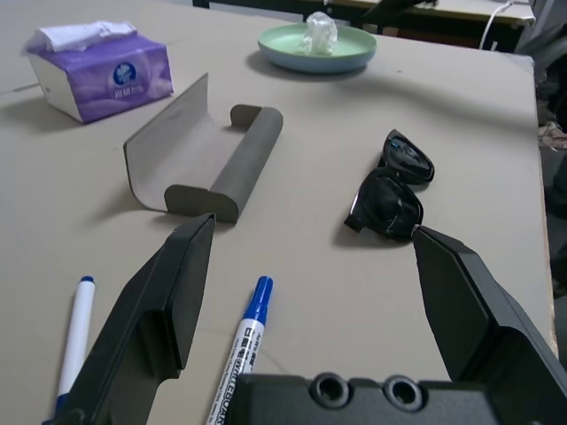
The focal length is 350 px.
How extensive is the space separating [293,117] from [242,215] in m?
0.184

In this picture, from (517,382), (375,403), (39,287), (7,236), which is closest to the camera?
(375,403)

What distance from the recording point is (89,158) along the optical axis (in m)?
0.334

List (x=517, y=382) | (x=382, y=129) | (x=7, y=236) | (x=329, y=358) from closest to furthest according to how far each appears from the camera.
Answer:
1. (x=517, y=382)
2. (x=329, y=358)
3. (x=7, y=236)
4. (x=382, y=129)

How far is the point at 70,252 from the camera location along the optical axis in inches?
9.58

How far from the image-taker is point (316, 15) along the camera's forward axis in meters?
0.567

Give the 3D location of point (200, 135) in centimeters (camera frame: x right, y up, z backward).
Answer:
(-8.6, 8.3, -36.3)

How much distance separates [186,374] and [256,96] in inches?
14.41

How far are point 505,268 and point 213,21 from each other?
2.437 feet

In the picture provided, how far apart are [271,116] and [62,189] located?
0.662 ft

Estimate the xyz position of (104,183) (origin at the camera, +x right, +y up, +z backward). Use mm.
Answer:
(-156, 28, -303)

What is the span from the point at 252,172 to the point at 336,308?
0.136m

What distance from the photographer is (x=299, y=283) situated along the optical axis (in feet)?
0.756

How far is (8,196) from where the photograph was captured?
11.28 inches

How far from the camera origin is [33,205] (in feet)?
0.916

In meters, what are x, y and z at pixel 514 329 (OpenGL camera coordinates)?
(0.051, -0.025, -0.077)

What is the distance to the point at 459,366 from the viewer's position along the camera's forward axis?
0.296ft

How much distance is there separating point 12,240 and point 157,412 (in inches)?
6.88

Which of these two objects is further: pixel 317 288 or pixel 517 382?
pixel 317 288

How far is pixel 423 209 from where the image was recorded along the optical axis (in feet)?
0.959

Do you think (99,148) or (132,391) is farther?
(99,148)

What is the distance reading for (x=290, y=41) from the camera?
60.8cm

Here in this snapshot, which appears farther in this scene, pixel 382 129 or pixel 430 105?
pixel 430 105
